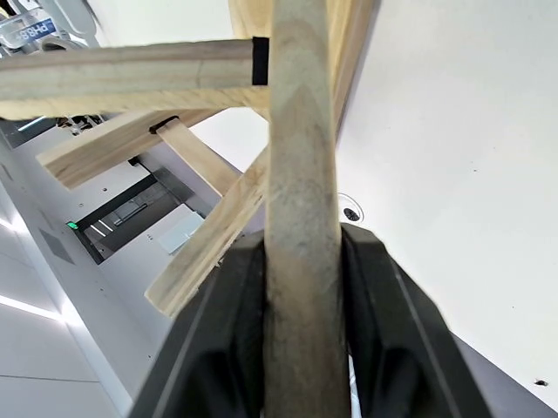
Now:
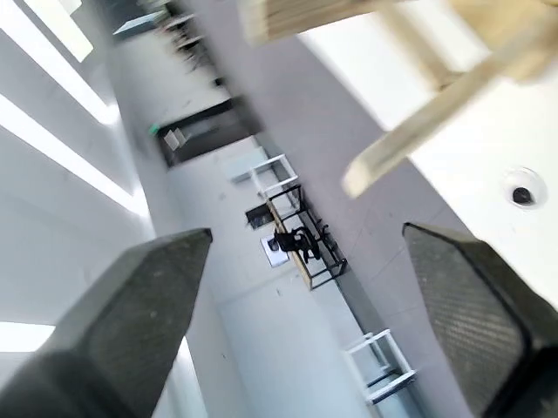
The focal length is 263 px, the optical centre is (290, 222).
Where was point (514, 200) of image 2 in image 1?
[348, 218]
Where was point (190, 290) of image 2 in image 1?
on the gripper
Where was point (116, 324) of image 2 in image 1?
on the gripper
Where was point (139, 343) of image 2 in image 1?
on the gripper
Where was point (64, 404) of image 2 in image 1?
on the gripper
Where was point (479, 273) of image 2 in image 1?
on the gripper
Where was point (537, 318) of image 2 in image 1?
on the gripper
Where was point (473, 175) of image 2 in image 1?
hidden
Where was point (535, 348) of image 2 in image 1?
on the gripper
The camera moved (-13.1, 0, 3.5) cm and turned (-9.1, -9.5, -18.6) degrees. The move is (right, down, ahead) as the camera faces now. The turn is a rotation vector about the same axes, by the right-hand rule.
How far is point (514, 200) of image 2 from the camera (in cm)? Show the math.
Match in image 1: (348, 218)
Lens distortion: small
Without the rotation = (348, 218) rotated by (9.1, 9.5, 18.6) degrees = (401, 203)
Disparity in x = 401 - 514 = -113 px
Pixels from centre = 401 - 290 = 111 px
Depth = (focal length * move right - pixels from centre * move ahead) / disparity = (263 * (-13.1) - 111 * 3.5) / (-113) = (-3445.3 - 388.5) / (-113) = -3833.8 / (-113) = 33.9 cm
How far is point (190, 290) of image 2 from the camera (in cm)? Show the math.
Match in image 1: it moves with the camera, so can't triangulate
Depth ≈ 7.8 cm
